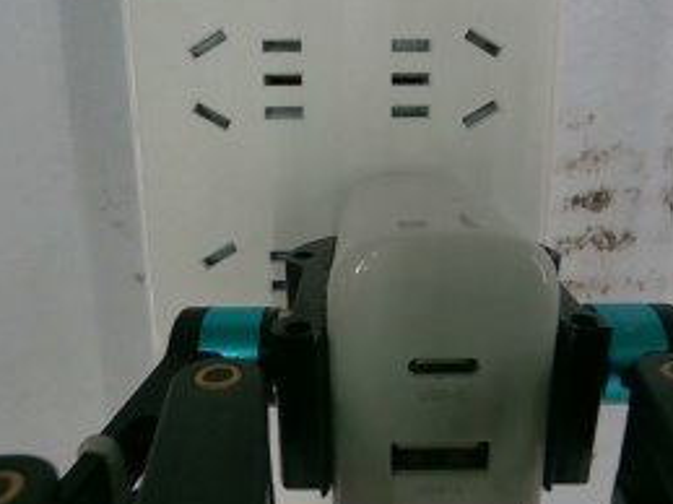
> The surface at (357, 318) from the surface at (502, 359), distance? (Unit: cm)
Approximately 2.0 centimetres
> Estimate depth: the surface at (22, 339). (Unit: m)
Approximately 0.152 metres
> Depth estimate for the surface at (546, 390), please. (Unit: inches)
Approximately 3.0 inches
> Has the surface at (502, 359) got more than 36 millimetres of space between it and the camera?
Yes
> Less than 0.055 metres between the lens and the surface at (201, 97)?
No
